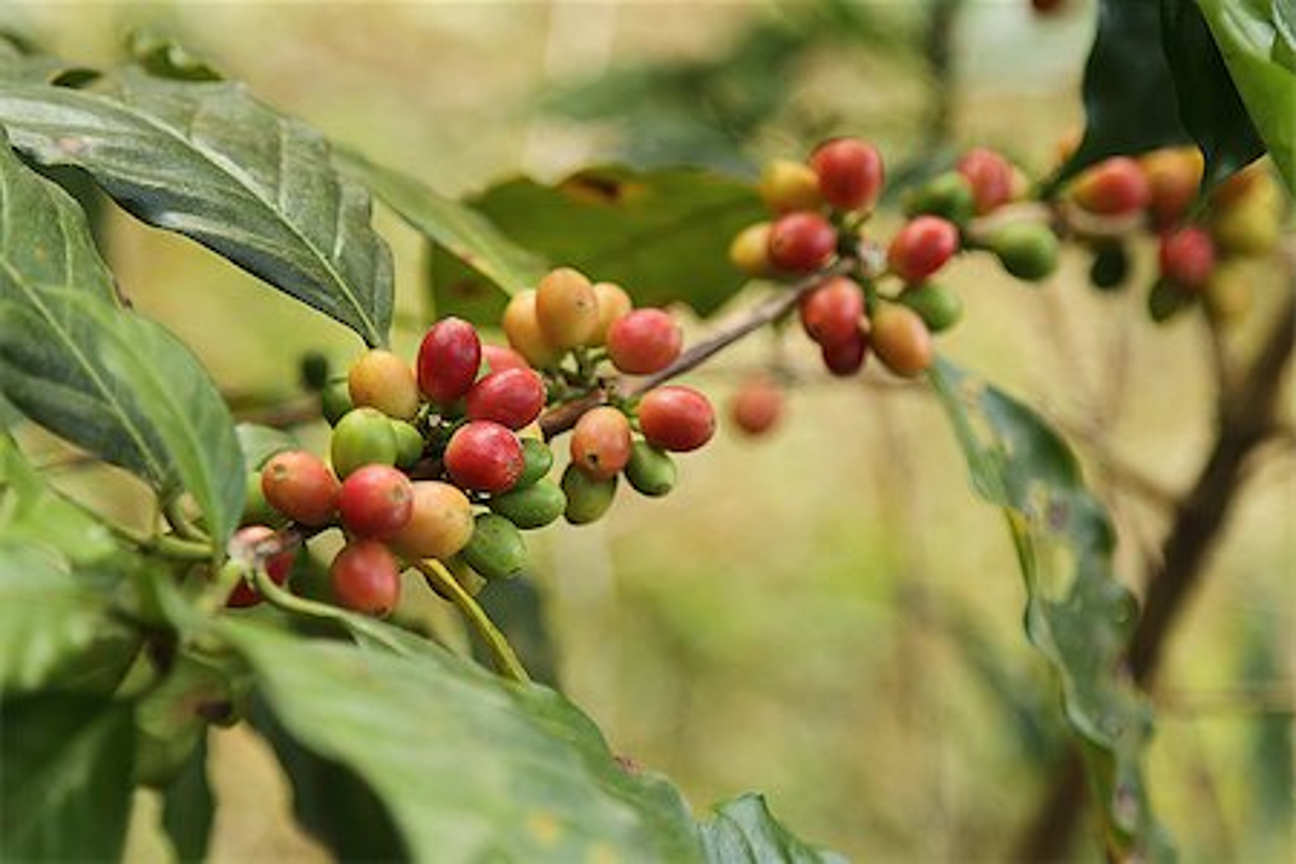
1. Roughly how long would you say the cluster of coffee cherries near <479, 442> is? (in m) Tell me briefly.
0.081 meters, roughly.
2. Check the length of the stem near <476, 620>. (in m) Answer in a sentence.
It measures roughly 0.025 meters.
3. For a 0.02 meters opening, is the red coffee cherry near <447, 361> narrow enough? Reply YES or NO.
YES
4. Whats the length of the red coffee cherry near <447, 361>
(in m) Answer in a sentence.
That's around 0.014 meters.
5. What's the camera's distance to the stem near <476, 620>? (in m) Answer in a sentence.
I'd estimate 0.478 meters.
